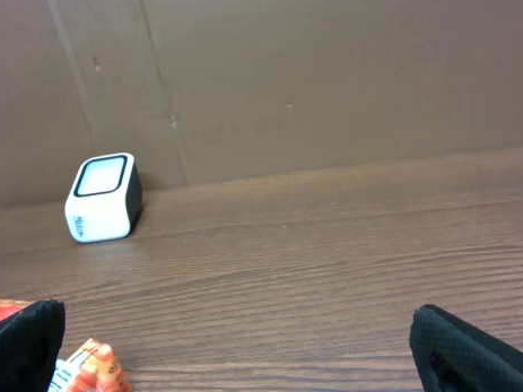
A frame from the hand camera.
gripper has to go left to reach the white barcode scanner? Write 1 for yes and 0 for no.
1
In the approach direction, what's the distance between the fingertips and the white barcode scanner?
14.8 inches
